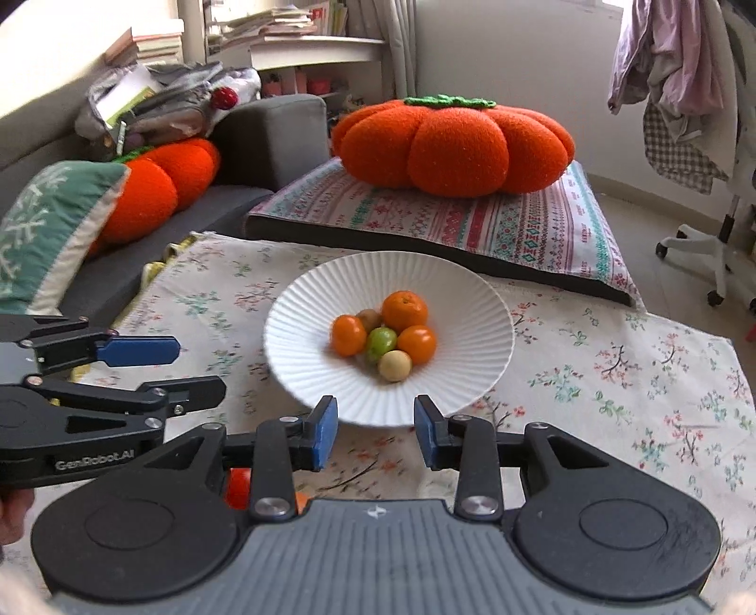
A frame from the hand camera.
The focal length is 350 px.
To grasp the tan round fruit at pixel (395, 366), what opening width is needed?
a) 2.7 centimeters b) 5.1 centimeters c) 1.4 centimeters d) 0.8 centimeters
a
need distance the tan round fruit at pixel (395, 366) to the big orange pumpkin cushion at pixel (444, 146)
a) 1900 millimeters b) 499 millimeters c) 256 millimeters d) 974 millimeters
c
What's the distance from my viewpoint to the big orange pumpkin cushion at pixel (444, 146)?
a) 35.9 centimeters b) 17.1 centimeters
a
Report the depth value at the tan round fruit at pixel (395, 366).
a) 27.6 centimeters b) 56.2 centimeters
a
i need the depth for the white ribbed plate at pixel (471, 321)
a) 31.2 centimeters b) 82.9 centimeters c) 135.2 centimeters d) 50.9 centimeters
a
